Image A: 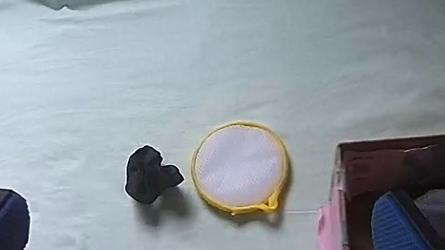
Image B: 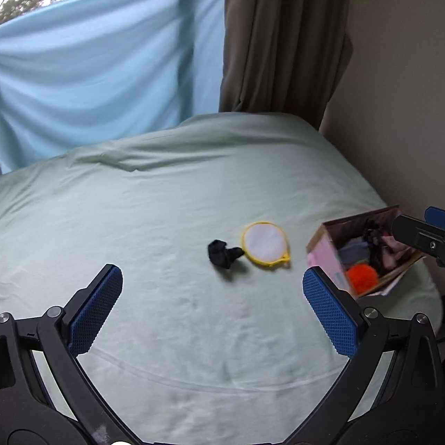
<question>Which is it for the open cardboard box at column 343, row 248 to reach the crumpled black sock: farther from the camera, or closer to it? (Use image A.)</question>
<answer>farther</answer>
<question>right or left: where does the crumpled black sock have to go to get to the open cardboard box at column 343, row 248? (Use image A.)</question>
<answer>right</answer>
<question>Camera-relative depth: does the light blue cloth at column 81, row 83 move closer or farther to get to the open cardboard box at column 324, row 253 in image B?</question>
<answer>closer</answer>
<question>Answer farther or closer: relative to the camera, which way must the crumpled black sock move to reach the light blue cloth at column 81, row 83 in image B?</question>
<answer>farther</answer>
